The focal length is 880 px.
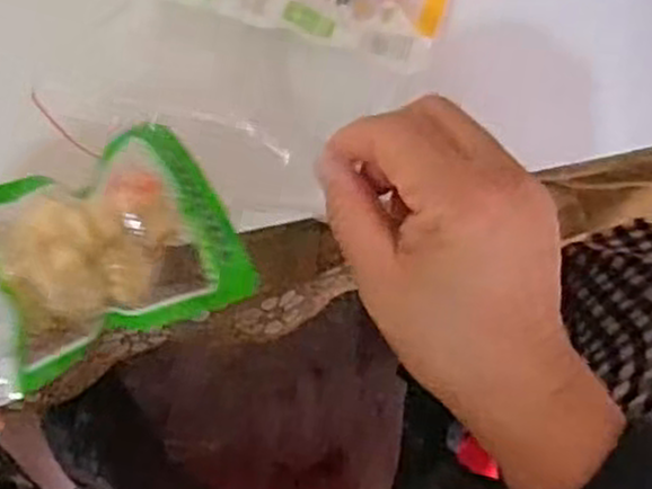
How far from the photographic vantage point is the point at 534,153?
43.3 cm

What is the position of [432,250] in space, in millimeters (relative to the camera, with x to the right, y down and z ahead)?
(36, 1, 309)

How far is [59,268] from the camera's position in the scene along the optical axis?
0.301 meters

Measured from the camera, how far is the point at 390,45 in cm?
42.1

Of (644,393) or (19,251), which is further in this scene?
(644,393)

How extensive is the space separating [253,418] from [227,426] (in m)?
0.021

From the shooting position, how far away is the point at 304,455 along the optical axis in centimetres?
72.3

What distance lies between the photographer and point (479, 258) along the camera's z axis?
12.20 inches

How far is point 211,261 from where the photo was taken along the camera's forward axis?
1.075ft

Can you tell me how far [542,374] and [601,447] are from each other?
0.097 feet

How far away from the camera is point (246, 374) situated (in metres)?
0.712

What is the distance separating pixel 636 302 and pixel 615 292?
0.107 ft

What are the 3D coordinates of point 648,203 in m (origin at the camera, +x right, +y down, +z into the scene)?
(0.155, -0.022, 0.453)

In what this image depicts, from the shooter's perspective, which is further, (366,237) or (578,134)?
(578,134)

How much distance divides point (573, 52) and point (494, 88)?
0.190ft

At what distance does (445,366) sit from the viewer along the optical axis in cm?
32.3

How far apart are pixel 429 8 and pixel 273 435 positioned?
401mm

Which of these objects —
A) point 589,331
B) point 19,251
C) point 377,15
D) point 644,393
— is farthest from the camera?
point 589,331

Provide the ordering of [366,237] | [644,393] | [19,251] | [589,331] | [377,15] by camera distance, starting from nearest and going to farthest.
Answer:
1. [19,251]
2. [366,237]
3. [377,15]
4. [644,393]
5. [589,331]

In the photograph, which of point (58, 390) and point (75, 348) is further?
point (58, 390)

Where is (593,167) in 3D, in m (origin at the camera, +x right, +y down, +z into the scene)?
(0.130, -0.039, 0.451)

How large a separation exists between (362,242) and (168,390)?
1.341ft

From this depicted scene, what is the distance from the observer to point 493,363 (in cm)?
31.4
